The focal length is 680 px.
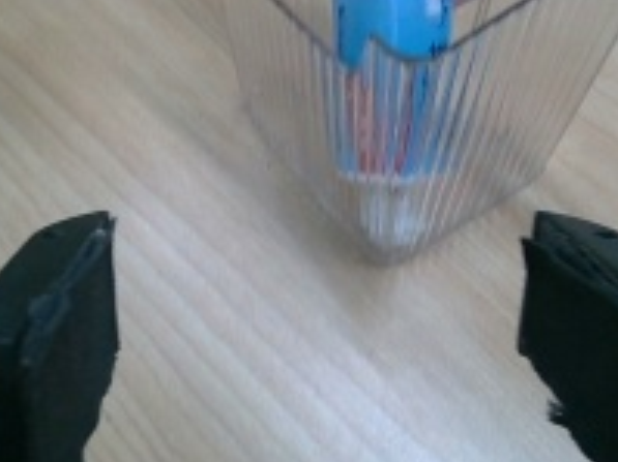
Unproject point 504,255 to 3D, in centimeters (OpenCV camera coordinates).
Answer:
(6.9, 0.9, 24.4)

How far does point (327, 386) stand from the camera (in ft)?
0.72

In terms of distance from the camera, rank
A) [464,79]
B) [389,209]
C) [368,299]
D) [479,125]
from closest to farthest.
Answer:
[464,79], [479,125], [389,209], [368,299]

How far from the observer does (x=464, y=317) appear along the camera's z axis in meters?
0.23

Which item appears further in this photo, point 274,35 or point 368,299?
point 368,299

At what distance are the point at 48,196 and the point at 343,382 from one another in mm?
138

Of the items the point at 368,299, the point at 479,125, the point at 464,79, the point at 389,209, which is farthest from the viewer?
the point at 368,299

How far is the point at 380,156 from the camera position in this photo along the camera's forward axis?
0.19 meters

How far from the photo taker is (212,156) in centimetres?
27.1

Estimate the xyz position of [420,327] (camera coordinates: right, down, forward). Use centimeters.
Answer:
(3.7, 3.2, 23.1)

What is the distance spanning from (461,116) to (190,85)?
0.490 feet

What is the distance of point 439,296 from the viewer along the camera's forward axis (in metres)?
0.24

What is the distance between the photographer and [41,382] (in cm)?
6.8

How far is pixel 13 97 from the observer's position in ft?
0.96

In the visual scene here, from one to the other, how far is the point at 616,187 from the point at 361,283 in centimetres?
10.3

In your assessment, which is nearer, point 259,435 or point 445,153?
point 445,153

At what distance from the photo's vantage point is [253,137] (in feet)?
0.90

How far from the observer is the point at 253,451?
0.21 meters

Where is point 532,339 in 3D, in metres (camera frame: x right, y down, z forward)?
(0.032, 0.016, 0.100)

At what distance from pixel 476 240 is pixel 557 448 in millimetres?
75

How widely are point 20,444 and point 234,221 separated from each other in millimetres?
189

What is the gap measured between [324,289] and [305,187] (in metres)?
0.04

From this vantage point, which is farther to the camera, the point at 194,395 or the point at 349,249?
the point at 349,249
